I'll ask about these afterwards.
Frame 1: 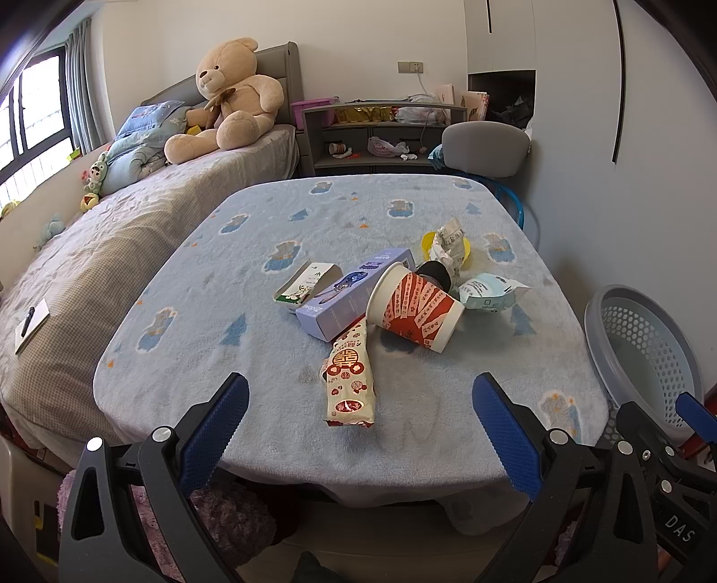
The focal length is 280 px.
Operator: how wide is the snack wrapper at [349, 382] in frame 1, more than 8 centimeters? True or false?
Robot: false
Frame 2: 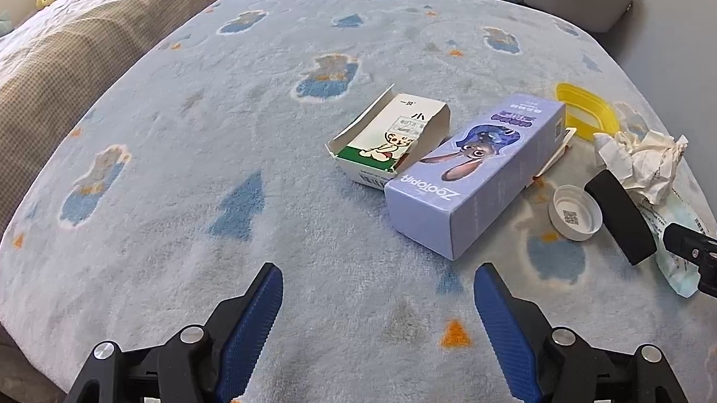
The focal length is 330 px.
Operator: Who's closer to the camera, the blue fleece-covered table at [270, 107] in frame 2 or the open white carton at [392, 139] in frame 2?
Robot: the open white carton
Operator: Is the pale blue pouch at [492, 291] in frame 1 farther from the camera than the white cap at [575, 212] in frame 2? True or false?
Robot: true
